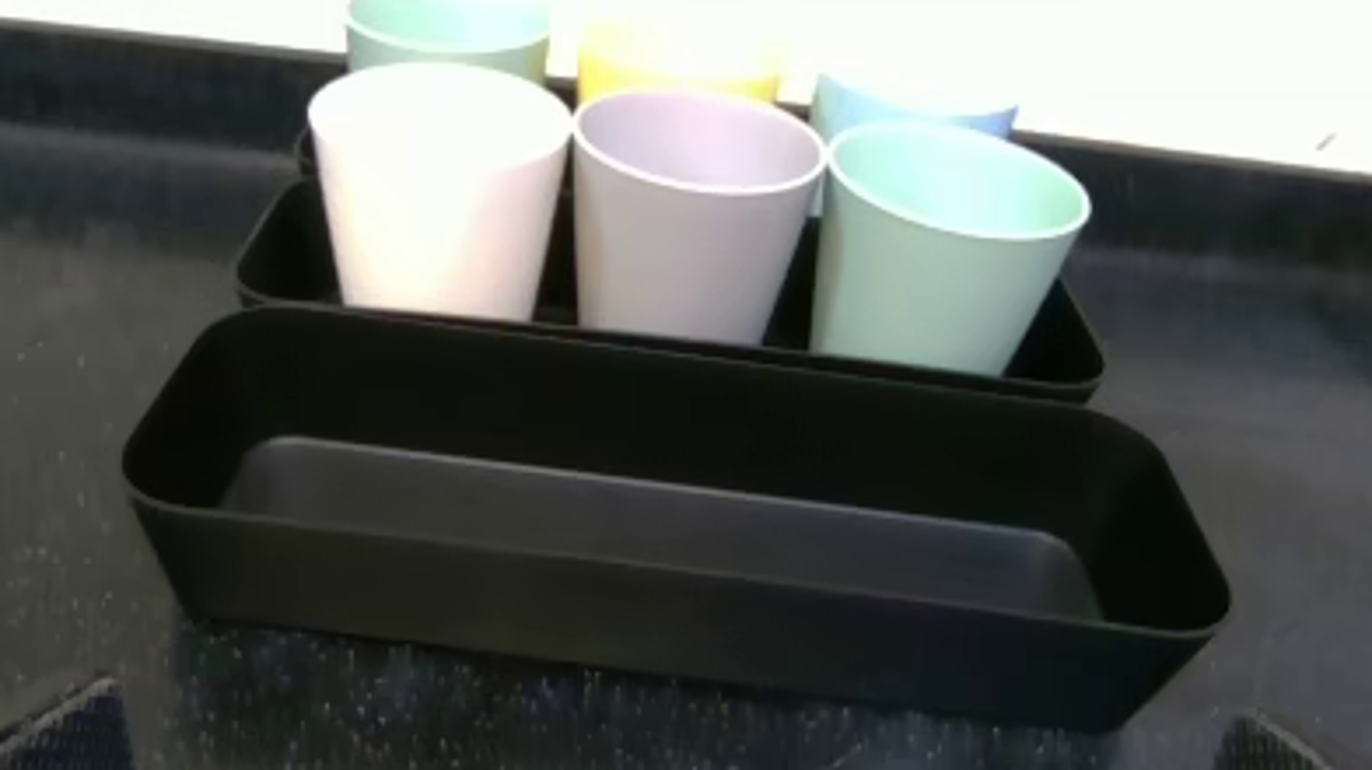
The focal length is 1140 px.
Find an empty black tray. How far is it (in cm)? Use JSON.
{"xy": [670, 523], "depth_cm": 35.4}
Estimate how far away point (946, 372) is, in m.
0.348
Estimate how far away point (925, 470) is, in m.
0.361
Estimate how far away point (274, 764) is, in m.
0.270
